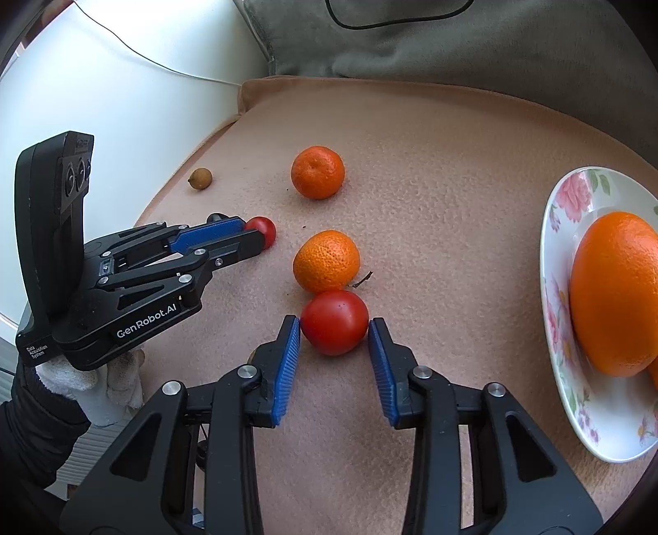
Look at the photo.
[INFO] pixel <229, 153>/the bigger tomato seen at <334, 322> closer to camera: the bigger tomato seen at <334, 322>
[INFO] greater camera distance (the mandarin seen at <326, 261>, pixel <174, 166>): pixel <174, 166>
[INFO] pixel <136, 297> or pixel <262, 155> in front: pixel <136, 297>
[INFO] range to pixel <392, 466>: 87 millimeters
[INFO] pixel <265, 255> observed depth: 182 millimeters
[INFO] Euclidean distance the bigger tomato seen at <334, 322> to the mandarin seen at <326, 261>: 32 millimeters
